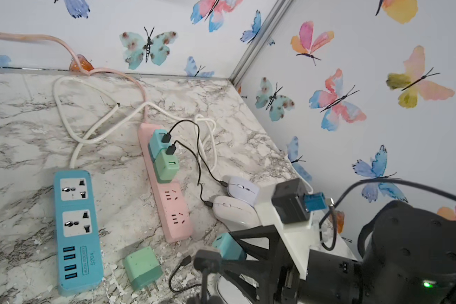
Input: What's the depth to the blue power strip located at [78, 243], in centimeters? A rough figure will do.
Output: It's roughly 31 cm from the lens.
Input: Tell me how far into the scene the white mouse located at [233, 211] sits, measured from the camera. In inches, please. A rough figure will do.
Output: The camera is 19 in from the white mouse located at [233, 211].
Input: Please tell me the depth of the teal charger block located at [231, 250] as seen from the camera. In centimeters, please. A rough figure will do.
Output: I'd estimate 31 cm.
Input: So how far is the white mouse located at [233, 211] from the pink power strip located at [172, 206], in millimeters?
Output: About 137 mm.
